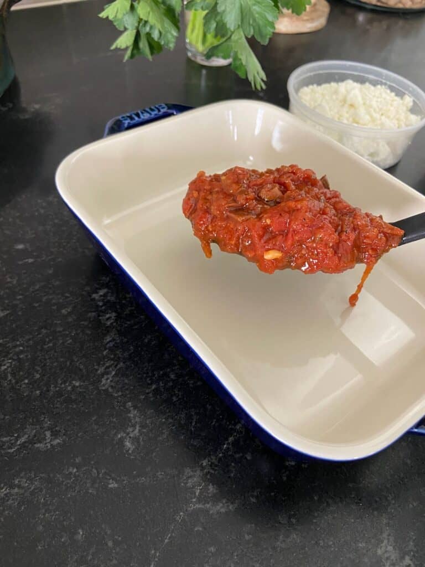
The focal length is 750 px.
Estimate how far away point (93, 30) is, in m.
0.751
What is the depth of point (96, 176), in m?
0.512
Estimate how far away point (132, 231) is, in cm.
52.7
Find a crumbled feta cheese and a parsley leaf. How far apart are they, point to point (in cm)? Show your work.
Crumbled feta cheese: at (360, 104), depth ≈ 60.2 cm
Parsley leaf: at (240, 58), depth ≈ 56.6 cm
Offset in the image plane ≈ 10.1 cm
Depth offset = 60.2 − 56.6 = 3.6 cm
Total distance = √(offset in the image plane² + depth offset²) = √(10.1² + 3.6²) = 10.7 cm
